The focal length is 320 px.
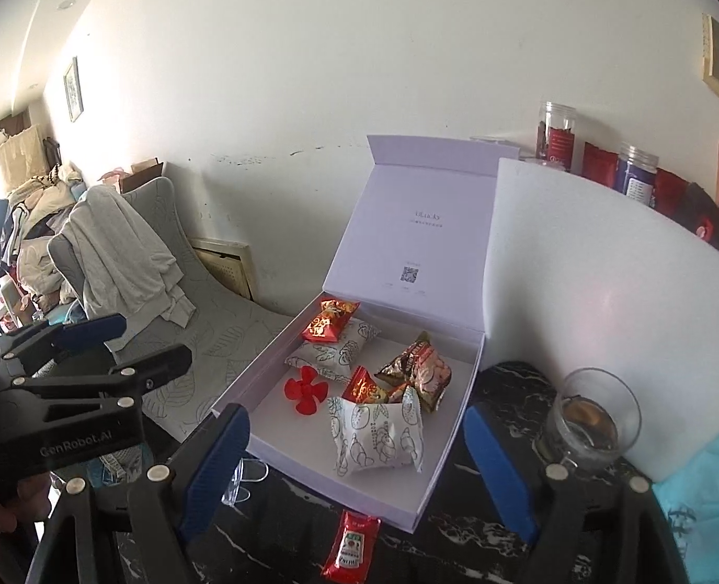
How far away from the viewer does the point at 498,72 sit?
39.8cm

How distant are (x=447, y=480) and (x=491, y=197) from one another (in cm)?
35.4

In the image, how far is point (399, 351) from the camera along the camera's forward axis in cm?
41.3

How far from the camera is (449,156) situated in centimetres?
41.9

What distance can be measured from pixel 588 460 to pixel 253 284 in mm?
1005

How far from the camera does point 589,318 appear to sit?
0.269m

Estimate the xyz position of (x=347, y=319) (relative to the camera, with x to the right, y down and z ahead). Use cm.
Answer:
(-1.4, 3.3, 38.5)

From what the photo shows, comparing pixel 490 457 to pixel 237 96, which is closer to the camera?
pixel 490 457

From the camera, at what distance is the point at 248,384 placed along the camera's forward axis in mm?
333

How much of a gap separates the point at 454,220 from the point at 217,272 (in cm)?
88.7

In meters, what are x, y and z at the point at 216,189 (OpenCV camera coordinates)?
(-0.430, -0.317, 0.872)

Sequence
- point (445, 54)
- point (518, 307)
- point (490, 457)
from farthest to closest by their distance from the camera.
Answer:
point (445, 54) > point (518, 307) > point (490, 457)

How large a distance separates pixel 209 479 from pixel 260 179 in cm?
80.7

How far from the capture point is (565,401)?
0.755ft

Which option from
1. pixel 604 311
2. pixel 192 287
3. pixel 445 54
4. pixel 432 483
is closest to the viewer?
pixel 432 483

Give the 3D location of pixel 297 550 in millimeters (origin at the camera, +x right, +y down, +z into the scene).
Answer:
(-56, 230, 215)

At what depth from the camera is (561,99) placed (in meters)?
0.367

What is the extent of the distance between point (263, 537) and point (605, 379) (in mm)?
346

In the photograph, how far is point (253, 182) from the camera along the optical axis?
0.785 metres

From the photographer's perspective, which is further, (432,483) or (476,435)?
(432,483)

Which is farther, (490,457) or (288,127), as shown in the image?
(288,127)

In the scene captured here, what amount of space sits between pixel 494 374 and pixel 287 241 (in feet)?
2.097

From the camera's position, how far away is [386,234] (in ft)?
1.427
